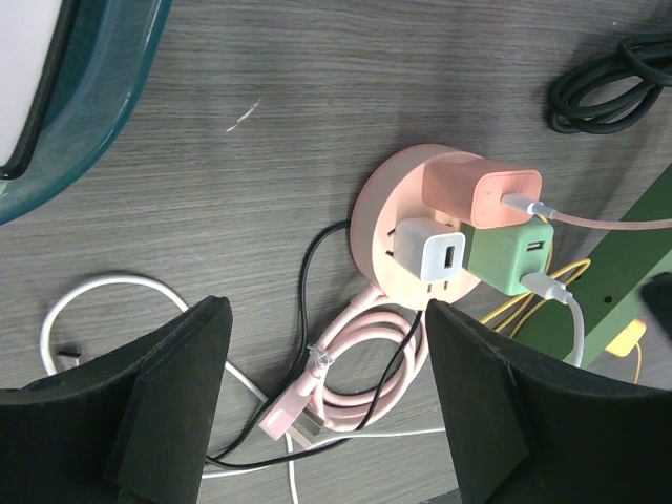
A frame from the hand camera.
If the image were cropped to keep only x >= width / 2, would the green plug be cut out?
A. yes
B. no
B
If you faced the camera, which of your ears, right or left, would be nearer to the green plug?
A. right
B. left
B
